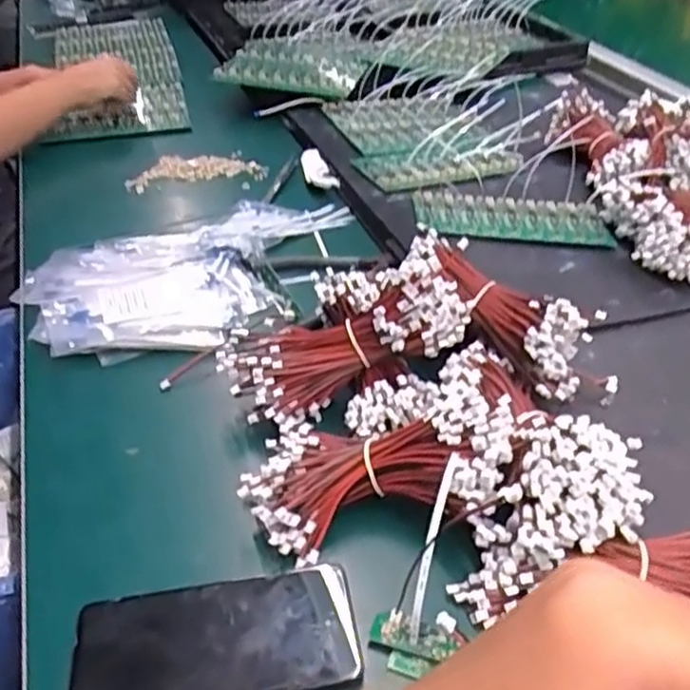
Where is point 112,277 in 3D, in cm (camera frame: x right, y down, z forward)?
(-20.8, -6.1, 61.6)

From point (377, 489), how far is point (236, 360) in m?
0.14

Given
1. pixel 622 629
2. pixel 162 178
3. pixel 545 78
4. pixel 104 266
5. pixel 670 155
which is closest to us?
pixel 622 629

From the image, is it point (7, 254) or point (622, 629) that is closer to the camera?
point (622, 629)

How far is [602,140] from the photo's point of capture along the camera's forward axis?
793mm

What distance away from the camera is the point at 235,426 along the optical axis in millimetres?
528

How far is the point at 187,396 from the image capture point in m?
0.54

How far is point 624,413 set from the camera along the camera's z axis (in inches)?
20.15

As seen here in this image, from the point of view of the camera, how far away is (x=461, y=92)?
0.86m

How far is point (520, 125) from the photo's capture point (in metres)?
0.79

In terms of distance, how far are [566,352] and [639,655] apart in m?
0.42

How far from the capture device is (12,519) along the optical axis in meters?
0.80

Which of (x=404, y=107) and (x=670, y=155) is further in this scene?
(x=404, y=107)

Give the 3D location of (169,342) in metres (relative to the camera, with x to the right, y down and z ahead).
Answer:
(-0.145, -0.002, 0.567)

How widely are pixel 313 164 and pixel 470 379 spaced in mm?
427

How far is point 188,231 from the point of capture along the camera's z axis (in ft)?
2.29

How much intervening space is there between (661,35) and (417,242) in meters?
1.34

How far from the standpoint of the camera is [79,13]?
1.30 metres

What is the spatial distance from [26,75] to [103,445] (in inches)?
23.59

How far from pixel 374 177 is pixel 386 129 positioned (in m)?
0.14

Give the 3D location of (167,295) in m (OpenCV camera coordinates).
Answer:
(-0.152, -0.043, 0.588)

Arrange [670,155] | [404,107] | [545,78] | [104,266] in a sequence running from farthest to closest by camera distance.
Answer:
[545,78], [404,107], [670,155], [104,266]

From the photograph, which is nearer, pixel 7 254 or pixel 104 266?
pixel 104 266
